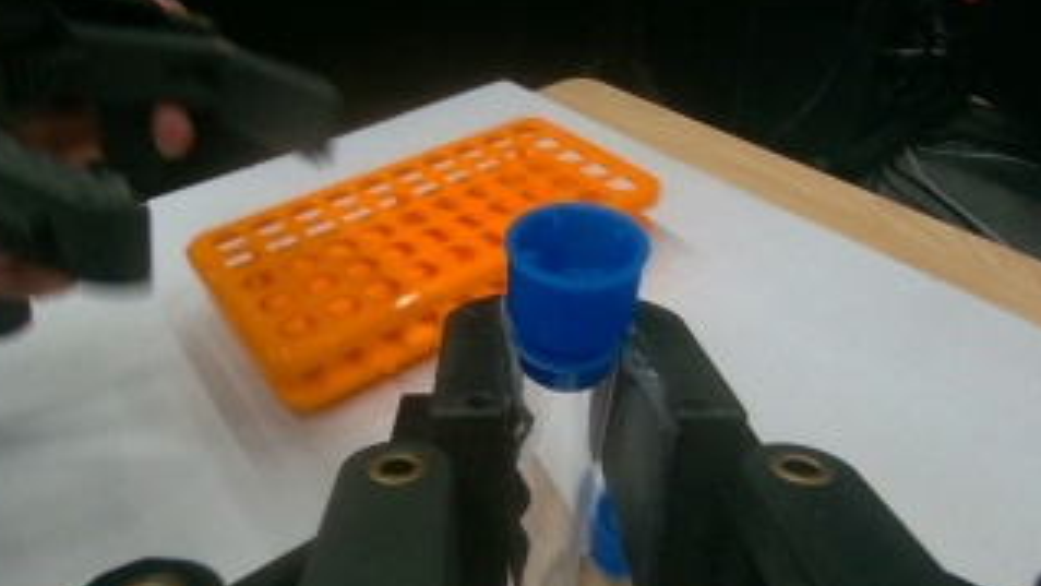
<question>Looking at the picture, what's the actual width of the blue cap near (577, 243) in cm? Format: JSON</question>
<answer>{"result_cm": 1.3}</answer>
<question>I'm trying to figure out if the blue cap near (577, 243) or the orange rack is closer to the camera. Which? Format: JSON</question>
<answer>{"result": "blue cap"}</answer>
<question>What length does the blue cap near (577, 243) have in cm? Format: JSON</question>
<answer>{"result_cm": 2.0}</answer>
